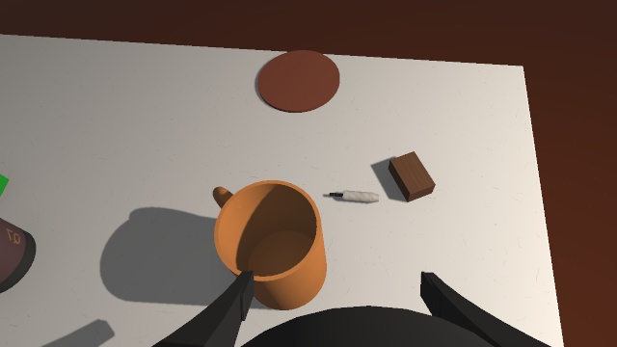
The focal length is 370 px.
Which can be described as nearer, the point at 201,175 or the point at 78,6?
the point at 201,175

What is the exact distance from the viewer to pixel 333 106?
446 mm

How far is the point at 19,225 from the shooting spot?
15.66 inches

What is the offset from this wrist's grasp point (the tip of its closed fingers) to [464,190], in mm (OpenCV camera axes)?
(144, -32, 208)

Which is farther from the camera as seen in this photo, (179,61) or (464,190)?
(179,61)

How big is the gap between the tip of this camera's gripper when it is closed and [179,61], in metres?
0.44

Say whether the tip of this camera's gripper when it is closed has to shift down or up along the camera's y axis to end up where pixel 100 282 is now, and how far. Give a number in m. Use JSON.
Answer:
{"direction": "down", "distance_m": 0.055}

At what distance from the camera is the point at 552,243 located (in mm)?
1241

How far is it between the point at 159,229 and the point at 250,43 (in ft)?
5.47

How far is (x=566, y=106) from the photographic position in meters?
1.52

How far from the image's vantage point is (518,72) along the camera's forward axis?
0.45 metres

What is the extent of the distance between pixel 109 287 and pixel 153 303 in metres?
0.05

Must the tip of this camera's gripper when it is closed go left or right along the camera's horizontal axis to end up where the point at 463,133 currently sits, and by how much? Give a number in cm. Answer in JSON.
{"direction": "right", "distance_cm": 15.7}

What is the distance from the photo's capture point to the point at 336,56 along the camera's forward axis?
0.49 meters

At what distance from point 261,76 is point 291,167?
0.14 metres

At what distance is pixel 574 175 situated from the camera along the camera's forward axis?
1361mm

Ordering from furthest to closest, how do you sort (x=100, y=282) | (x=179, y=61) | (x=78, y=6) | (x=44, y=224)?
(x=78, y=6)
(x=179, y=61)
(x=44, y=224)
(x=100, y=282)

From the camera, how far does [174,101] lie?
1.546 feet

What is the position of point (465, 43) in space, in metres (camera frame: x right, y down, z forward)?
(0.735, -0.608, 1.751)

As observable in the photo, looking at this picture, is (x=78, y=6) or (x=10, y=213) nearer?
(x=10, y=213)

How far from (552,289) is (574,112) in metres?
1.50

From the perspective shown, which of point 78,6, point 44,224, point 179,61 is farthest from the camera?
point 78,6

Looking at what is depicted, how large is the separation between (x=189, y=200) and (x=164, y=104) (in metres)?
0.15

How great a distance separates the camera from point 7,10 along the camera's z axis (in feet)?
7.23

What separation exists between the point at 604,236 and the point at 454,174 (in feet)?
3.96

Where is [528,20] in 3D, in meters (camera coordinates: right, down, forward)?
(1.059, -0.735, 1.795)

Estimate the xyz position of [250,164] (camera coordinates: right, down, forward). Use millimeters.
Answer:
(-65, -10, 413)
